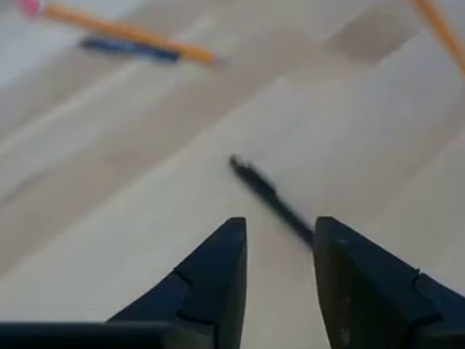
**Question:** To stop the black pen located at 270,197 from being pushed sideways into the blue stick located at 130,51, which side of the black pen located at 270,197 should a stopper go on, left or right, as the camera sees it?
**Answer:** left

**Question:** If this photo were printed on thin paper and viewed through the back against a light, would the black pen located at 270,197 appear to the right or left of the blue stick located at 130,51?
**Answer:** left

